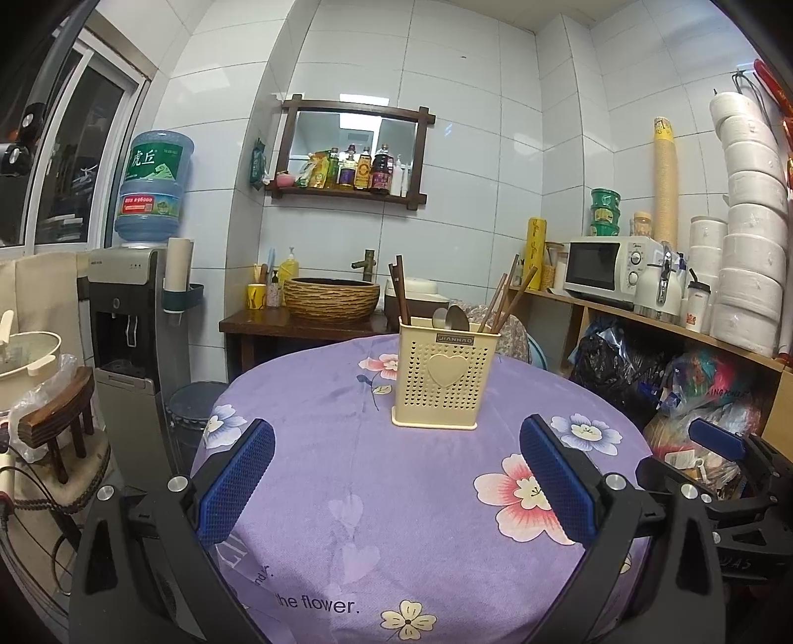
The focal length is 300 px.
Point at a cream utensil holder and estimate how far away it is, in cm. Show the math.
Pixel: (443, 379)
Edges: (397, 370), (486, 379)
Size in pixels = sqrt((486 - 397)**2 + (379 - 370)**2) = 89 px
Physical size ~ 13.1 cm
Depth = focal length * physical size / size in pixels = 300 * 13.1 / 89 = 44.2 cm
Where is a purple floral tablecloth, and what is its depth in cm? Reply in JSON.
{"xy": [347, 470], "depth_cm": 32.4}
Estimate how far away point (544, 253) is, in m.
1.361
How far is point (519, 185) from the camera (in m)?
1.465
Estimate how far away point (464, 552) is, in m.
0.218
